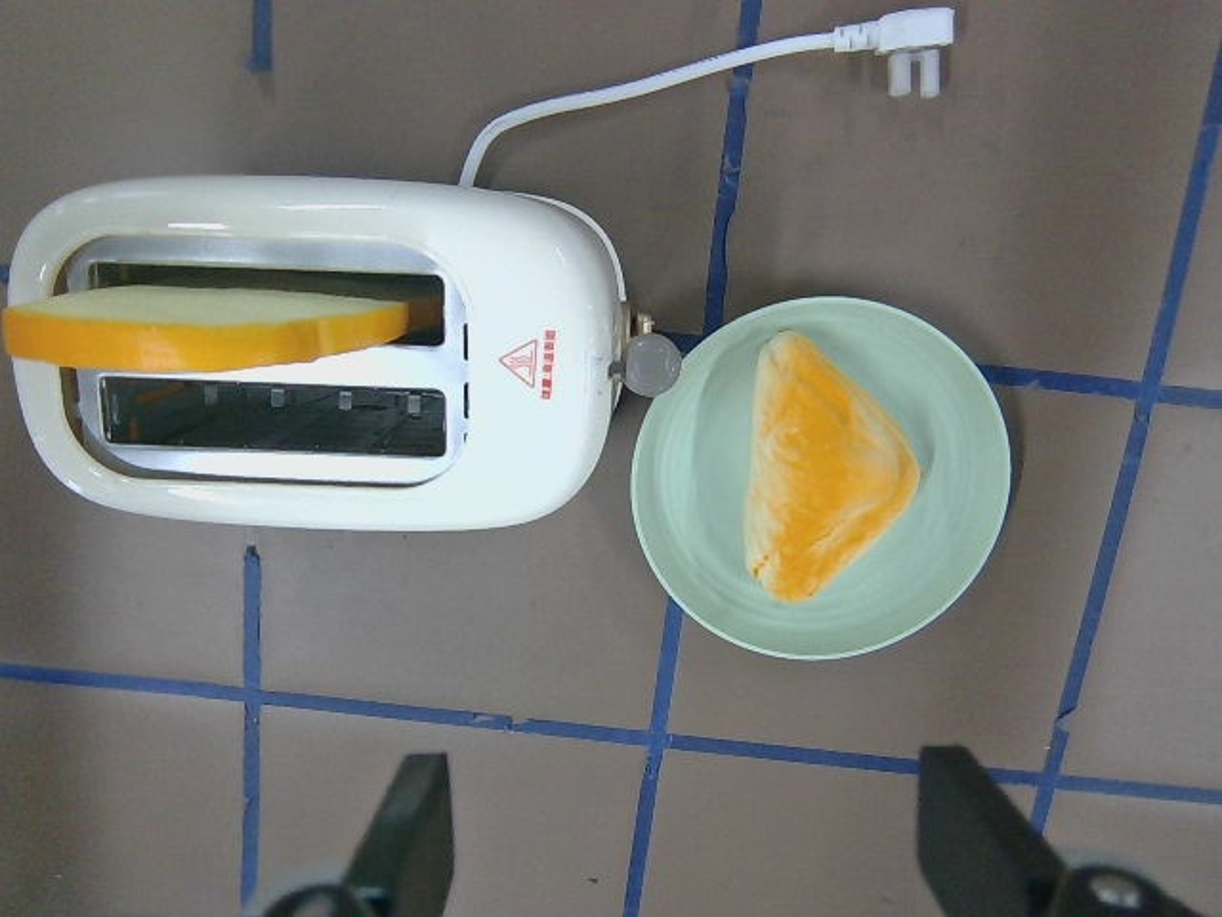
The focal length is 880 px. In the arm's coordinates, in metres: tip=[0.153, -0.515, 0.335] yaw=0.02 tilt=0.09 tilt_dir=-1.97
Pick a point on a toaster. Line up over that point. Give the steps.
Toaster: at (468, 421)
Spot straight below the gripper: (660, 463)
Error right in the image ≈ -0.072 m
Error up in the image ≈ 0.043 m
Image right, in the arm's axes = (cos(yaw), sin(yaw)) = (cos(0.02), sin(0.02)) = (1.000, 0.020)
Image up, in the arm's axes = (-sin(yaw), cos(yaw)) = (-0.020, 1.000)
Move = error right × image right + error up × image up = -0.072 × (1.000, 0.020) + 0.043 × (-0.020, 1.000) = (-0.073, 0.042) m
Goal = tip + move = (0.153, -0.515) + (-0.073, 0.042) = (0.080, -0.473) m
Length of the move = √((-0.073)² + 0.042²) = 0.084 m
Lined up already (within 0.02 m)? 0.084 ≥ 0.02, so no
